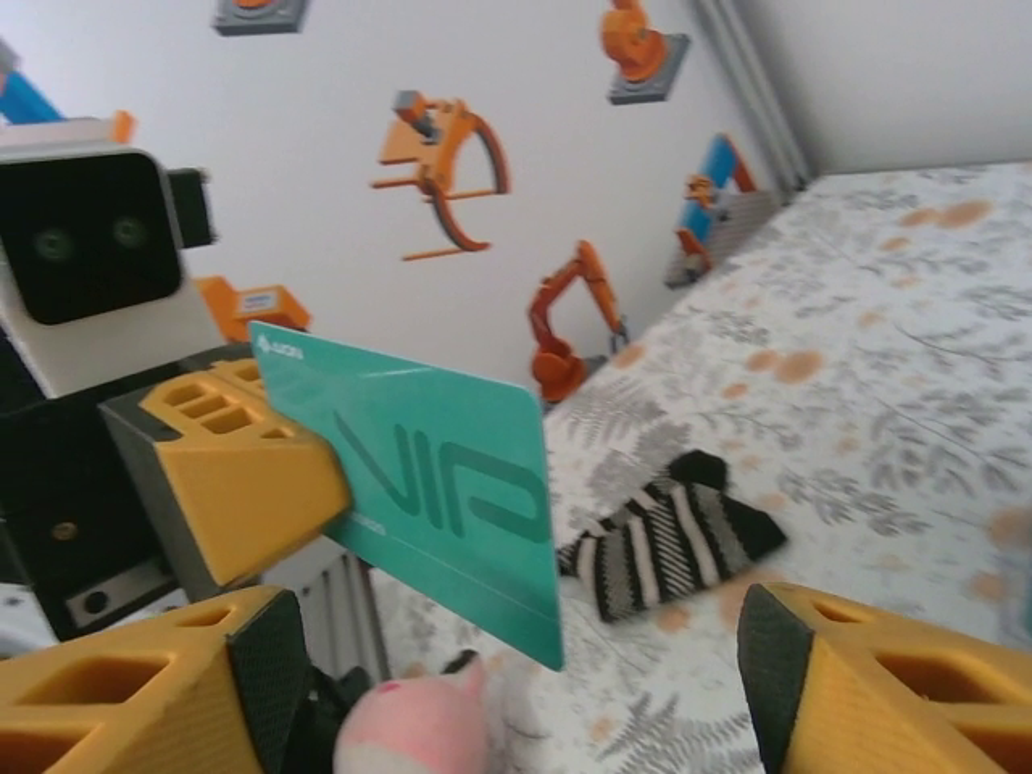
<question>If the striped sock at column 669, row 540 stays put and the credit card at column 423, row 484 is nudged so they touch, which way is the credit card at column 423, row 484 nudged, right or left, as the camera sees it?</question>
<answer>Right</answer>
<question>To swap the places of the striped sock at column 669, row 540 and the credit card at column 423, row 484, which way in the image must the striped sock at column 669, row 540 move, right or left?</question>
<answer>Left</answer>
